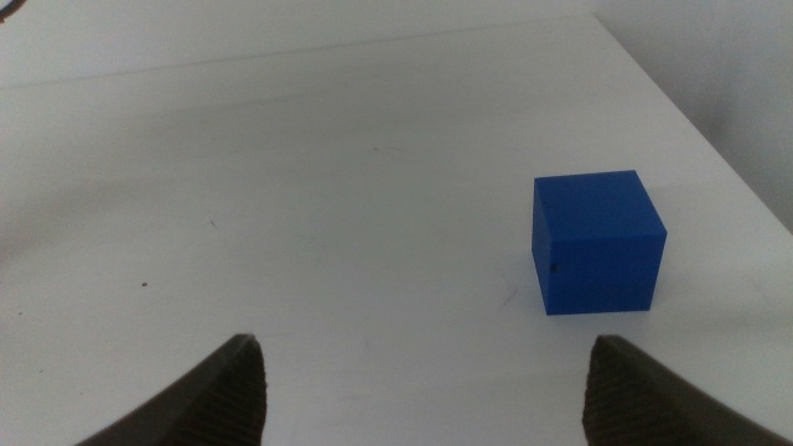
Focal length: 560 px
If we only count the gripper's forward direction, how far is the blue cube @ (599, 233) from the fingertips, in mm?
139 mm
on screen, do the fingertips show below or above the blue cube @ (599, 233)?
Below
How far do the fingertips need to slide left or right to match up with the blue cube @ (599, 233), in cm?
Right by 9 cm
